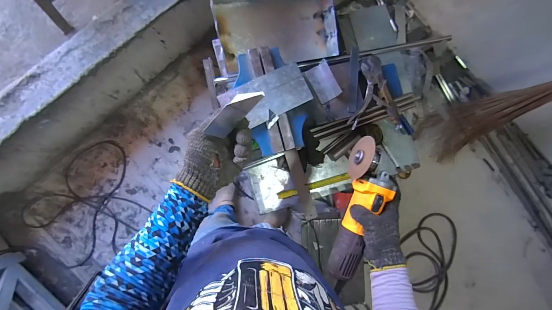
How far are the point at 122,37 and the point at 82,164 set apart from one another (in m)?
0.671

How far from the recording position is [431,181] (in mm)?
1524

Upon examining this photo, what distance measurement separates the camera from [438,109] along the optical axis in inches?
58.18

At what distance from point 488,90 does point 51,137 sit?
2.274 m

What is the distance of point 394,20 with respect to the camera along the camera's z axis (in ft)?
4.994

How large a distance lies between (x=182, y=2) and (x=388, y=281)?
1164 mm

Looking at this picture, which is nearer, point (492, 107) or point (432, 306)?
point (492, 107)

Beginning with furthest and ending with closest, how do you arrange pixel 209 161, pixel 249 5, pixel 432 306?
pixel 432 306 > pixel 249 5 > pixel 209 161

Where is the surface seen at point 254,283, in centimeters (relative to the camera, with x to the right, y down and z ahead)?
(-2.8, 16.7, 32.8)

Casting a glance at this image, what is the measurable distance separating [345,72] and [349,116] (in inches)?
4.94

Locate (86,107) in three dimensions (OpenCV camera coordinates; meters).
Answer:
(-0.814, -0.204, 1.090)

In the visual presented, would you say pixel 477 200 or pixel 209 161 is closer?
pixel 209 161

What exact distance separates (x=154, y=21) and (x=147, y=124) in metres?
0.522

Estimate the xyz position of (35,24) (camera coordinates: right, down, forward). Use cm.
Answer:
(-97.1, -52.7, 102.5)

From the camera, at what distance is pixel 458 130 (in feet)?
4.762

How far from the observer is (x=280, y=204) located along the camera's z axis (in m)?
0.835

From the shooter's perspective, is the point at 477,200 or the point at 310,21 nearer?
the point at 310,21

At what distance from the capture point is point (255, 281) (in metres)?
0.334

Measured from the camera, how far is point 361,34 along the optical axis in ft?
3.505

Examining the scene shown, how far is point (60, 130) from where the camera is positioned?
3.509 feet

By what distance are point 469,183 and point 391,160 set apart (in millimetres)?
981

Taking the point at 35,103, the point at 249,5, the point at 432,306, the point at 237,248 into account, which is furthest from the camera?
the point at 432,306

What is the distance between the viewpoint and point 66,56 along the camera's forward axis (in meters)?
0.928
